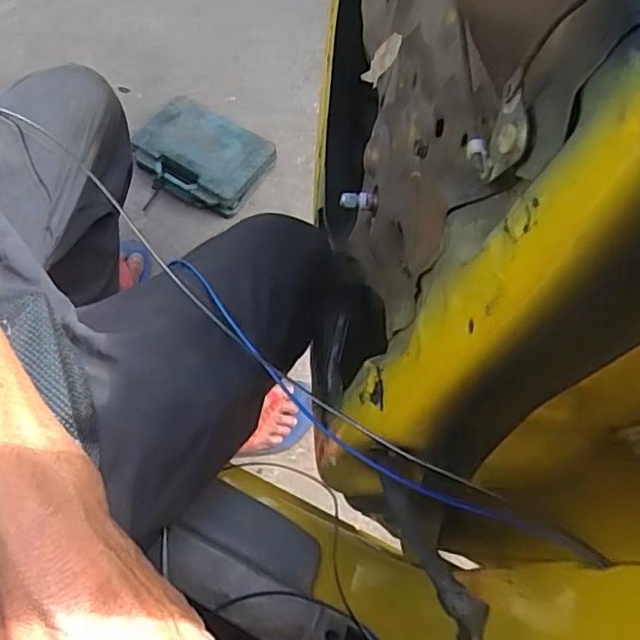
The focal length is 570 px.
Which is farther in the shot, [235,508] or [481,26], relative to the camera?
[235,508]

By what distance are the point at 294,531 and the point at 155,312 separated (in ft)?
0.884

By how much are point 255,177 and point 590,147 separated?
35.63 inches

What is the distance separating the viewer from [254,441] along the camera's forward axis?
0.886 meters

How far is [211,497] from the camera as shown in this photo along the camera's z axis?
573 mm

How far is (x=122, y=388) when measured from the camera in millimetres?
382

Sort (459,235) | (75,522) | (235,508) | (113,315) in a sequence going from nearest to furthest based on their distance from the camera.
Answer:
(75,522) < (459,235) < (113,315) < (235,508)

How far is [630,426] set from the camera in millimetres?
291

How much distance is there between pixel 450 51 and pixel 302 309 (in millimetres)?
263

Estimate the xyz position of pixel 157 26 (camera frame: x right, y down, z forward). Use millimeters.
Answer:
(-374, -673, 1204)

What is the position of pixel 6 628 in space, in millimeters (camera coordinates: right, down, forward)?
(-117, 114, 202)

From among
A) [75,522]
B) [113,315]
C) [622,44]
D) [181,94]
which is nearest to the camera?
[622,44]

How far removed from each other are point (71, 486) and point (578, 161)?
0.219 meters

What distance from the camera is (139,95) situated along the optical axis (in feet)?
3.691

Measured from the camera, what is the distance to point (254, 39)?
1.236 m

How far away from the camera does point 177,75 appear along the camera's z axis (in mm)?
1140

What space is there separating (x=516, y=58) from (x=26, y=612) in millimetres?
285

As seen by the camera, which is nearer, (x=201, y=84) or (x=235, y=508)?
(x=235, y=508)

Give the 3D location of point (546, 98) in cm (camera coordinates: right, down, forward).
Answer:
(8.3, -8.7, 23.9)

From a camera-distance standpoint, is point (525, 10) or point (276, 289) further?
point (276, 289)

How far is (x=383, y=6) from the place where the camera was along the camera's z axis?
1.560ft

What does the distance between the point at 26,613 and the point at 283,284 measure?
0.362 metres

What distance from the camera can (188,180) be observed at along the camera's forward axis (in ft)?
3.335
